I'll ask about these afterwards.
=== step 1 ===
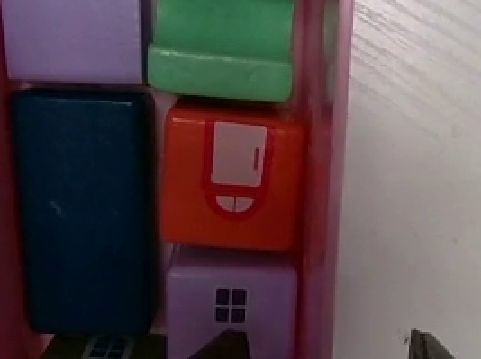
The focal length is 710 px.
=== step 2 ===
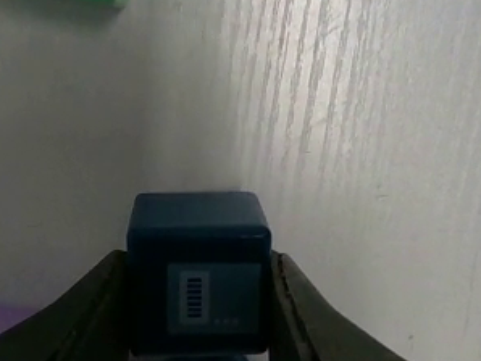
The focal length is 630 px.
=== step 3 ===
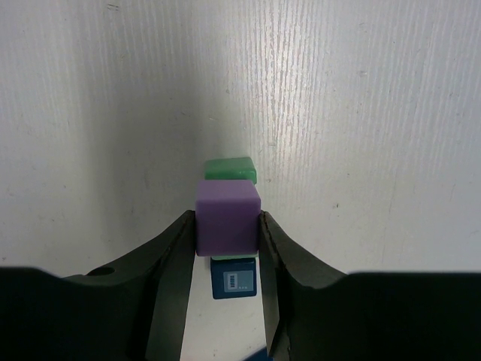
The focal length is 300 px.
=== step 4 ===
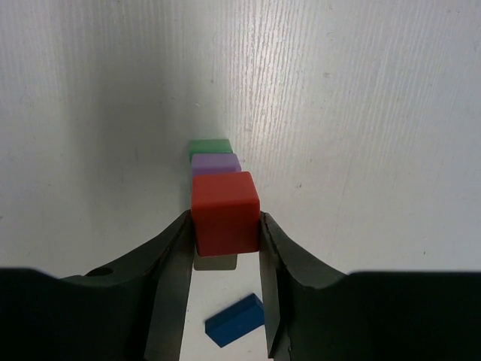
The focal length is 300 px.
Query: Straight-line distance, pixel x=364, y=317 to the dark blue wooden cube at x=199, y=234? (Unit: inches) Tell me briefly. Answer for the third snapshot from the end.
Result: roughly 2.9 inches
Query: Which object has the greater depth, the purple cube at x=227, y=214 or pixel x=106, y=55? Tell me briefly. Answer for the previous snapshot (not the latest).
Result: Pixel x=106, y=55 sits farther back.
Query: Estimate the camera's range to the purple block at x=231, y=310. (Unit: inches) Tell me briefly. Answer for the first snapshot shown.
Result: It's 6.4 inches away.
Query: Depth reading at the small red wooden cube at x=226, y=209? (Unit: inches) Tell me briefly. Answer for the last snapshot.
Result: The depth is 5.0 inches.
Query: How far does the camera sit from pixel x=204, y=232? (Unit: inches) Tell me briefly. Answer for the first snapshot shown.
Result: Pixel x=204, y=232 sits about 6.3 inches away.
